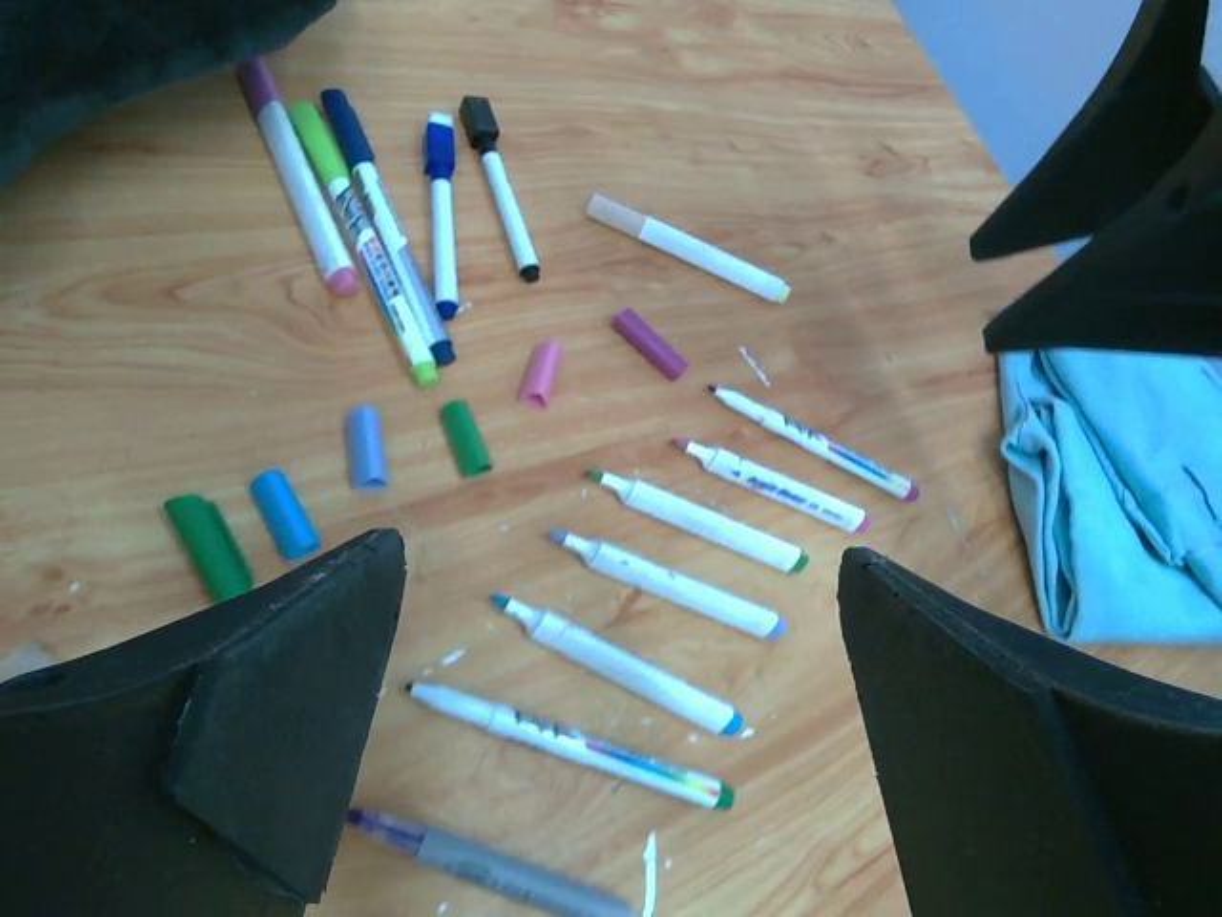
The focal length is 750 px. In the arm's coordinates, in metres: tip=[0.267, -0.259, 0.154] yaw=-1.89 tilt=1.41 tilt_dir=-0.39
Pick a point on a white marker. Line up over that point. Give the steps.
White marker: pixel (604, 558)
Where the gripper would land: (454, 693)
Gap right in the image ≈ 0.053 m
Gap up in the image ≈ 0.059 m
Image right, in the arm's axes = (cos(yaw), sin(yaw)) = (cos(-1.89), sin(-1.89)) = (-0.314, -0.949)
Image up, in the arm's axes = (-sin(yaw), cos(yaw)) = (0.949, -0.314)
Move = gap right × image right + gap up × image up = 0.053 × (-0.314, -0.949) + 0.059 × (0.949, -0.314) = (0.039, -0.069) m
Goal = tip + move = (0.267, -0.259) + (0.039, -0.069) = (0.306, -0.328) m
Distance to move = √(0.039² + (-0.069)²) = 0.079 m
Lined up before the move (within 0.02 m)? 0.079 ≥ 0.02, so no
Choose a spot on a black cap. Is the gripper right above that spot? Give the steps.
Black cap: pixel (478, 115)
Where the gripper would land: (454, 693)
Gap right in the image ≈ -0.030 m, ignoring height (the point only appears right of the landing spot because of the viewpoint)
Gap up in the image ≈ 0.270 m
Image right, in the arm's axes = (cos(yaw), sin(yaw)) = (cos(-1.89), sin(-1.89)) = (-0.314, -0.949)
Image up, in the arm's axes = (-sin(yaw), cos(yaw)) = (0.949, -0.314)
Move = gap right × image right + gap up × image up = -0.030 × (-0.314, -0.949) + 0.270 × (0.949, -0.314) = (0.266, -0.056) m
Goal = tip + move = (0.267, -0.259) + (0.266, -0.056) = (0.533, -0.315) m
Distance to move = √(0.266² + (-0.056)²) = 0.272 m
Lined up (within 0.02 m)? 0.272 ≥ 0.02, so no
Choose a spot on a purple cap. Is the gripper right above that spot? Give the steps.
Purple cap: pixel (634, 329)
Where the gripper would land: (454, 693)
Gap right in the image ≈ 0.062 m
Gap up in the image ≈ 0.176 m
Image right, in the arm's axes = (cos(yaw), sin(yaw)) = (cos(-1.89), sin(-1.89)) = (-0.314, -0.949)
Image up, in the arm's axes = (-sin(yaw), cos(yaw)) = (0.949, -0.314)
Move = gap right × image right + gap up × image up = 0.062 × (-0.314, -0.949) + 0.176 × (0.949, -0.314) = (0.148, -0.114) m
Goal = tip + move = (0.267, -0.259) + (0.148, -0.114) = (0.415, -0.373) m
Distance to move = √(0.148² + (-0.114)²) = 0.187 m
Lined up (within 0.02 m)? 0.187 ≥ 0.02, so no
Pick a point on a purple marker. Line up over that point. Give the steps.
Purple marker: pixel (256, 81)
Where the gripper would land: (454, 693)
Gap right in the image ≈ -0.124 m
Gap up in the image ≈ 0.241 m
Image right, in the arm's axes = (cos(yaw), sin(yaw)) = (cos(-1.89), sin(-1.89)) = (-0.314, -0.949)
Image up, in the arm's axes = (-sin(yaw), cos(yaw)) = (0.949, -0.314)
Move = gap right × image right + gap up × image up = -0.124 × (-0.314, -0.949) + 0.241 × (0.949, -0.314) = (0.268, 0.042) m
Goal = tip + move = (0.267, -0.259) + (0.268, 0.042) = (0.535, -0.217) m
Distance to move = √(0.268² + 0.042²) = 0.271 m
Lined up before the move (within 0.02 m)? 0.271 ≥ 0.02, so no
